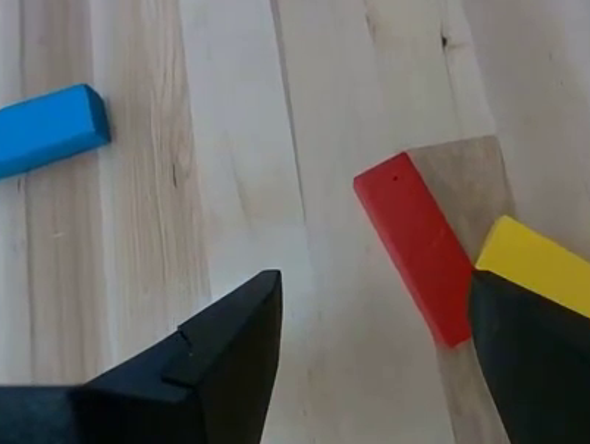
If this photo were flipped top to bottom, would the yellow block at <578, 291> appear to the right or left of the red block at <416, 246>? Right
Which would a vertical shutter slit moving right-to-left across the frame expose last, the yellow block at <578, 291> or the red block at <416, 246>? The red block
